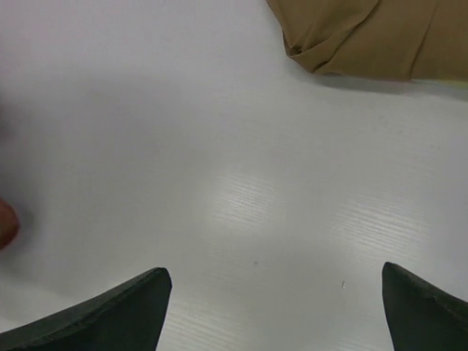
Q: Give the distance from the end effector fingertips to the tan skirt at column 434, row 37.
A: 10.7in
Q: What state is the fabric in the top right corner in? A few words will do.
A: Folded and creased
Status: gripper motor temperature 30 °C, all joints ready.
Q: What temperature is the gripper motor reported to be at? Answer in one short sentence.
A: The gripper motor is reported to be at 30 °C.
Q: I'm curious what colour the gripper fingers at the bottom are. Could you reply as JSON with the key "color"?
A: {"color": "black"}
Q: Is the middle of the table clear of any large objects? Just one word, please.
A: Yes
